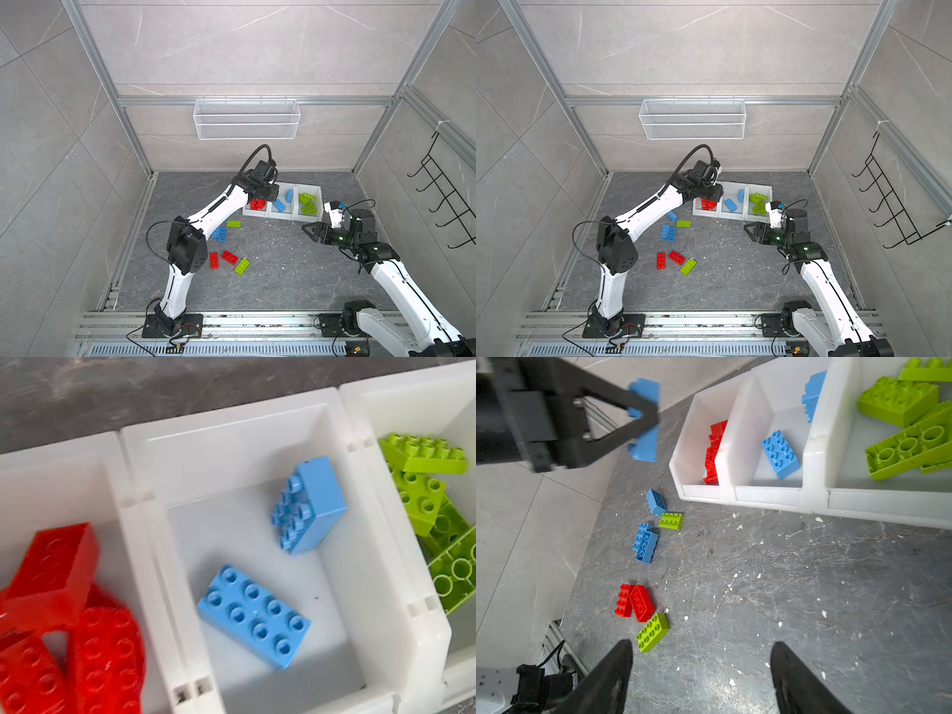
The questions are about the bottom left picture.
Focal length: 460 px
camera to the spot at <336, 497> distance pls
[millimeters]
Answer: 257
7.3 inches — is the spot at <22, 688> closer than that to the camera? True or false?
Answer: False.
